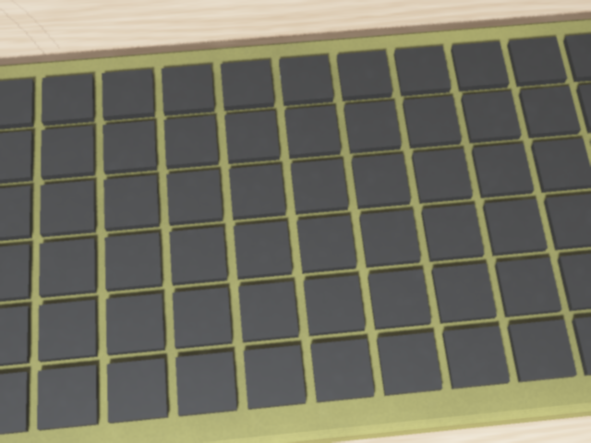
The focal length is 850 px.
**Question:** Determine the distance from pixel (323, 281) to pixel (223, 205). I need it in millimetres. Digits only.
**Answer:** 39

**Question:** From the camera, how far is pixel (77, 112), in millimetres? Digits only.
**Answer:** 267

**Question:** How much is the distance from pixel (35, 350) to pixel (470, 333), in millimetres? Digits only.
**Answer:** 123

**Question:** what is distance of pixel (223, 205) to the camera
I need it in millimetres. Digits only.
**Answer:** 259

